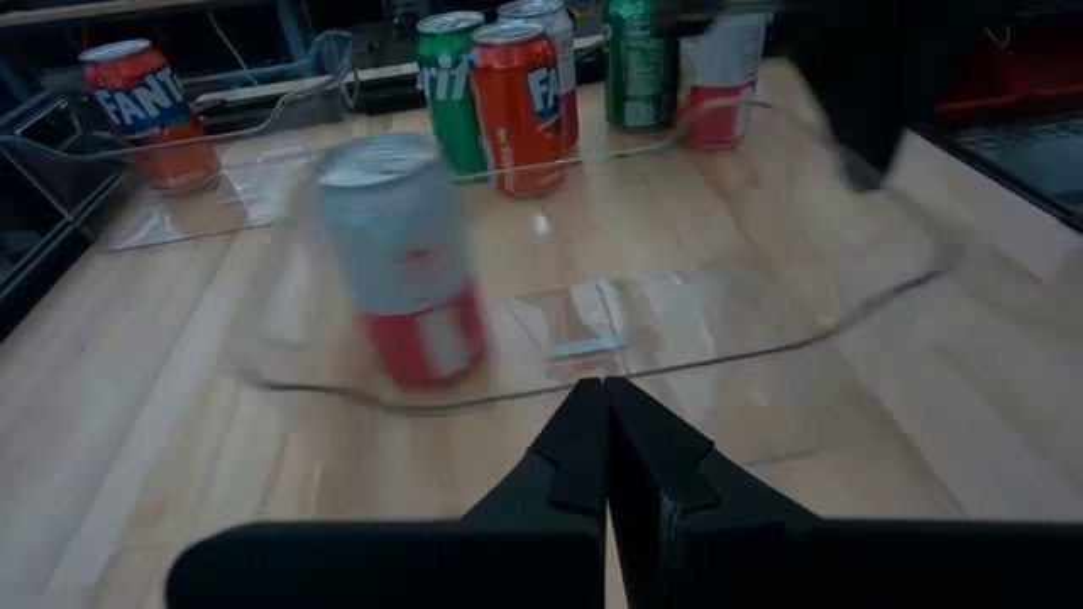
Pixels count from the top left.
Query: Measure the width of the red can @ (x=129, y=76) from the image. Measure in cm. Number only.
Result: 6.0
Query: Roughly how long would you say the silver-and-red can @ (x=393, y=217) is? Measure in cm. Number only.
Result: 13.1
Query: What's the distance from my viewpoint to the red can @ (x=129, y=76)? Measure in cm. Number only.
Result: 44.8
Query: how far away is the silver-and-red can @ (x=393, y=217) from the camera in this shot
Measure in cm. Number only.
Result: 23.6
